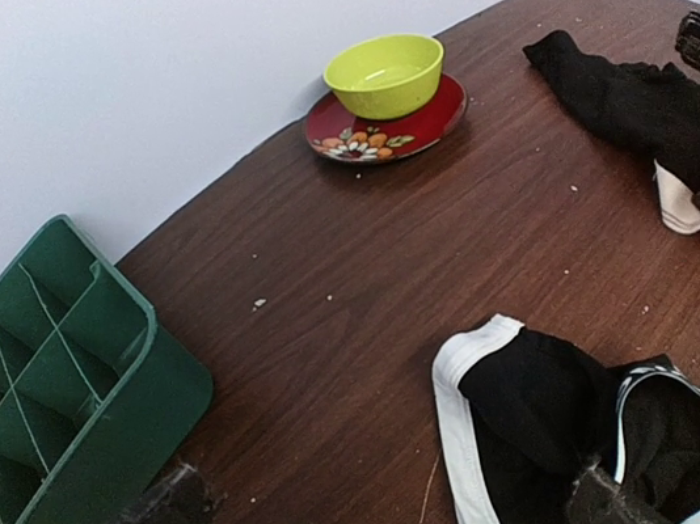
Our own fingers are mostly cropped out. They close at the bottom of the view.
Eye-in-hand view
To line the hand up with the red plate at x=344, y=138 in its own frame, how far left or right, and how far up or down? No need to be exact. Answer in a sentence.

The in-plane displacement from the gripper axis to the red plate at x=344, y=138 amounts to 4 centimeters to the left and 4 centimeters up.

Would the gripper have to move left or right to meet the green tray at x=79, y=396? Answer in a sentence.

With respect to the fingers, the green tray at x=79, y=396 is located on the left.

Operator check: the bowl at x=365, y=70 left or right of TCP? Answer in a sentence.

Measured against the claw, the bowl at x=365, y=70 lies left.

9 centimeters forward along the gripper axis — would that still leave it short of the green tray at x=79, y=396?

yes

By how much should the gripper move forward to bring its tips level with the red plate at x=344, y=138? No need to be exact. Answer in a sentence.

For the fingertips to be even with the red plate at x=344, y=138, the arm must advance 35 centimeters.

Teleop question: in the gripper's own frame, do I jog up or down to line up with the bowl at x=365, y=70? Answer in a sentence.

In the end effector's frame, the vertical direction toward the bowl at x=365, y=70 is up.

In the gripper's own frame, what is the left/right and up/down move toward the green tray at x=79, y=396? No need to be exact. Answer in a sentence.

The in-plane displacement from the gripper axis to the green tray at x=79, y=396 amounts to 25 centimeters to the left and 12 centimeters down.

